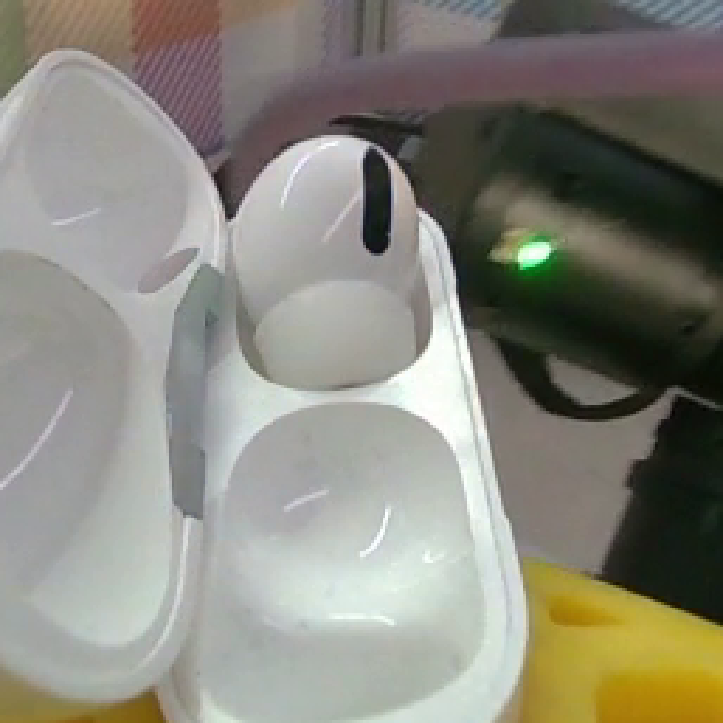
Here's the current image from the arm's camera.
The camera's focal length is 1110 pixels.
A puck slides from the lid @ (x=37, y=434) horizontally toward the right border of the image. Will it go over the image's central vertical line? yes
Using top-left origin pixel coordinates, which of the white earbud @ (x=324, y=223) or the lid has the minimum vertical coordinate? the white earbud
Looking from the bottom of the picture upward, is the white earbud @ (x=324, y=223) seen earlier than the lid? no
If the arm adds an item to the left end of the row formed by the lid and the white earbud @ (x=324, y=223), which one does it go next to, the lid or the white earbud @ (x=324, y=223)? the lid
